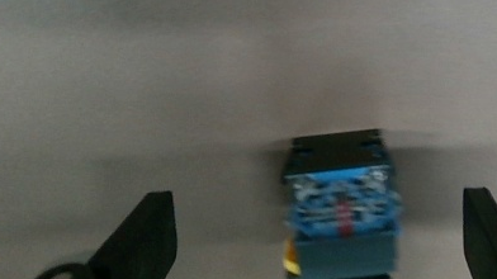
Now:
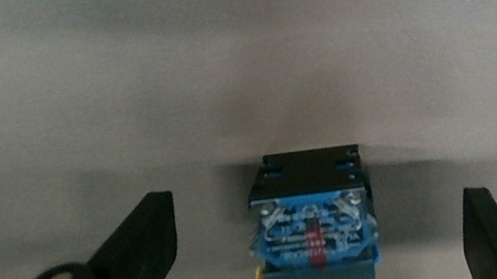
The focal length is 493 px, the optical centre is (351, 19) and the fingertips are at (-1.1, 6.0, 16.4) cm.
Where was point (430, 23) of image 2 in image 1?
[448, 18]
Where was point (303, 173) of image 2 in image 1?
[332, 152]
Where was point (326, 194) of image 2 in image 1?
[354, 170]
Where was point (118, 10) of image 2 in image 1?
[139, 7]
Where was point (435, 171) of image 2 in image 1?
[451, 154]
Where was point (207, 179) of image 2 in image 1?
[239, 159]
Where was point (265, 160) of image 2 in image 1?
[295, 142]
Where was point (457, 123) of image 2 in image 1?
[471, 110]
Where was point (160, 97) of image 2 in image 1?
[184, 86]
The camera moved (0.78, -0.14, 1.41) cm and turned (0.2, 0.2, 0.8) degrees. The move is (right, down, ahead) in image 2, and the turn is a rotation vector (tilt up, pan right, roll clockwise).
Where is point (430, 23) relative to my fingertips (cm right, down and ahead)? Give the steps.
In image 1: (448, 18)
Lens distortion: small
Without the rotation = (448, 18) rotated by (-0.2, -0.2, -0.8) degrees = (446, 18)
Parallax in x = 446 - 430 = 16 px
Pixels from centre = 446 - 351 = 95 px
Depth = (focal length * move right - pixels from centre * move ahead) / parallax = (493 * 0.78 - 95 * 1.41) / 16 = (384.54 - 133.95) / 16 = 250.59 / 16 = 15.7 cm
Right of the camera = (x - centre x) * depth / focal length = (430 - 351) * 15.7 / 493 = 2.5 cm
Down from the camera = (y - centre y) * depth / focal length = (23 - 19) * 15.7 / 493 = 0.1 cm
From the fingertips = (right, down, depth) - fingertips = (2.5, 0.1, 15.7) - (-1.1, 6.0, 16.4) = (3.6, -5.9, -0.7) cm
Between the fingers? no
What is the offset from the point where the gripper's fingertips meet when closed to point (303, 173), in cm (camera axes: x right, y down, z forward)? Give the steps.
In image 1: (332, 152)
Lens distortion: small
Without the rotation = (332, 152) rotated by (-0.2, -0.2, -0.8) degrees = (332, 154)
Parallax in x = 332 - 303 = 29 px
Pixels from centre = 332 - 351 = -19 px
Depth = (focal length * move right - pixels from centre * move ahead) / parallax = (493 * 0.78 - (-19) * 1.41) / 29 = (384.54 - (-26.79)) / 29 = 411.33 / 29 = 14.2 cm
Right of the camera = (x - centre x) * depth / focal length = (303 - 351) * 14.2 / 493 = -1.4 cm
Down from the camera = (y - centre y) * depth / focal length = (173 - 19) * 14.2 / 493 = 4.4 cm
From the fingertips = (right, down, depth) - fingertips = (-1.4, 4.4, 14.2) - (-1.1, 6.0, 16.4) = (-0.3, -1.6, -2.2) cm
Between the fingers? maybe
